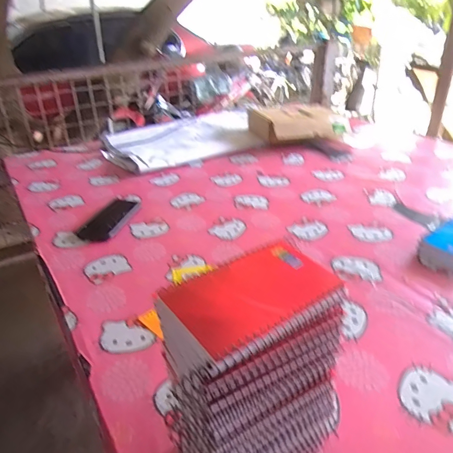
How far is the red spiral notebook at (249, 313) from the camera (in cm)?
31.3
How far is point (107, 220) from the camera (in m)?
0.865
